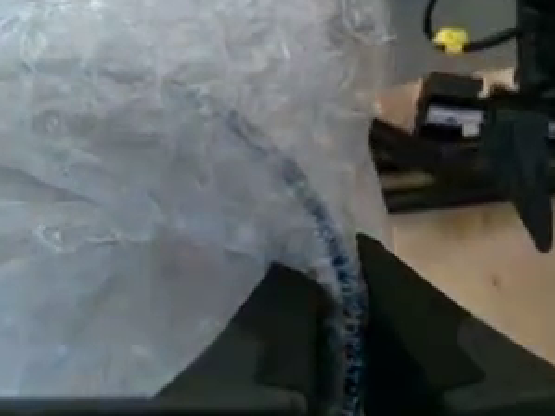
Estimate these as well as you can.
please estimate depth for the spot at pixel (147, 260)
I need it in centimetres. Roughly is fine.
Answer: 10
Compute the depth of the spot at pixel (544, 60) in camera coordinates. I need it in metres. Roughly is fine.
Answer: 0.35
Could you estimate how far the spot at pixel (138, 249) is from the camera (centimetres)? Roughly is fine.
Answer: 10
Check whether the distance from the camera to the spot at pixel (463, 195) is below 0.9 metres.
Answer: Yes.
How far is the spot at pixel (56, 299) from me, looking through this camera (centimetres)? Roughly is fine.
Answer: 10
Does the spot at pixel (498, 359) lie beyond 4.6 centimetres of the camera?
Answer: Yes.
